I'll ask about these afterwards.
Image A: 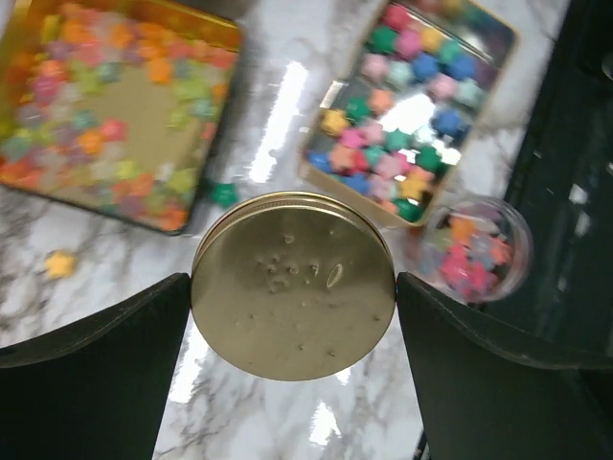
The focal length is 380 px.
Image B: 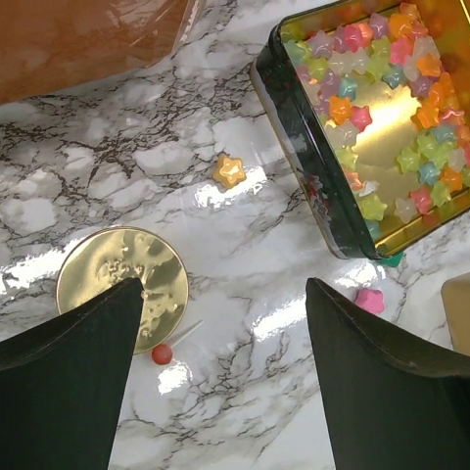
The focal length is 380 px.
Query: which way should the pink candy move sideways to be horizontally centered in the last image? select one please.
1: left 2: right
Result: 1
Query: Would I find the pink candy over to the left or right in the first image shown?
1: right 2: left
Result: 1
